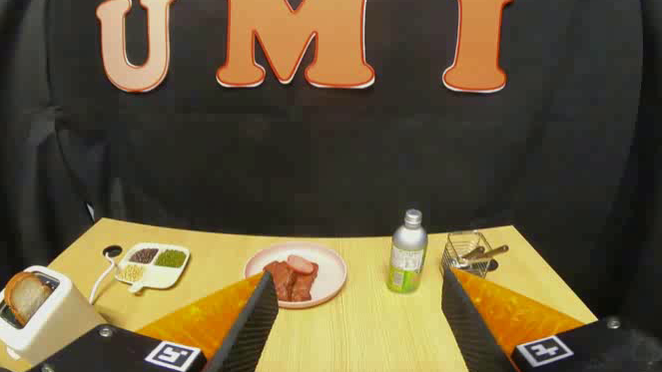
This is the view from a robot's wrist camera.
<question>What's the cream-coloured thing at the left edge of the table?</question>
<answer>A toaster with bread</answer>
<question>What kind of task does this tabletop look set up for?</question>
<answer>Food prep or serving</answer>
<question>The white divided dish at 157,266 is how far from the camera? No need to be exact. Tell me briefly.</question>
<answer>63 cm, roughly.</answer>
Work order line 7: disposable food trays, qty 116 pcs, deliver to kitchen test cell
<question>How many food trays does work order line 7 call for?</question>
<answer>116 pcs</answer>
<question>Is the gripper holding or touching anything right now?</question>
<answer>No, the jaws are open and empty.</answer>
